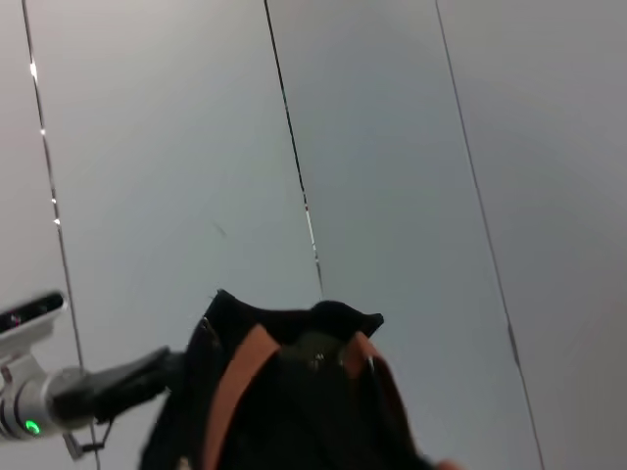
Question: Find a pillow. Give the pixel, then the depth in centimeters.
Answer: I can't answer that: there isn't a pillow in the photo.

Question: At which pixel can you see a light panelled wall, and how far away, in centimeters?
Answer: column 392, row 147, 82.9cm

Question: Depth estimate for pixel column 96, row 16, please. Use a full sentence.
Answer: Pixel column 96, row 16 lies at roughly 92.2cm from the camera.

